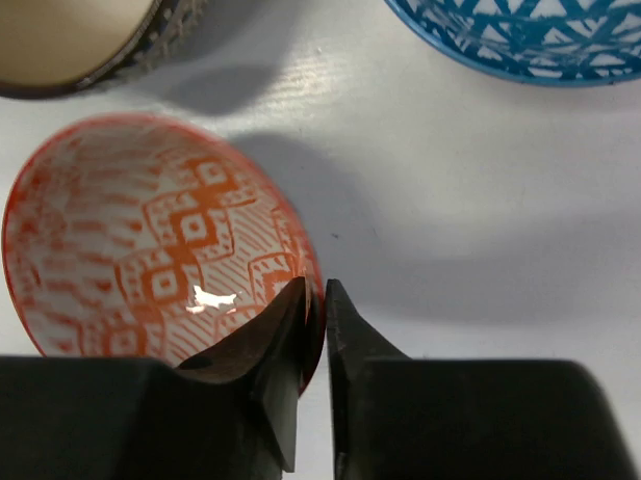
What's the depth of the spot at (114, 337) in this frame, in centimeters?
17.2 centimeters
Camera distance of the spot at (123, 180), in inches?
6.2 inches
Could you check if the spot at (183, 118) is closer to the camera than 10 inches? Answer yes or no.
yes
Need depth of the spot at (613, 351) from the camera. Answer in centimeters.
16.4 centimeters
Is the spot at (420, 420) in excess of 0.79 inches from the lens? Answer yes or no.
yes
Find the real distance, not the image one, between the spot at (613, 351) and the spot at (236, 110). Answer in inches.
7.3 inches
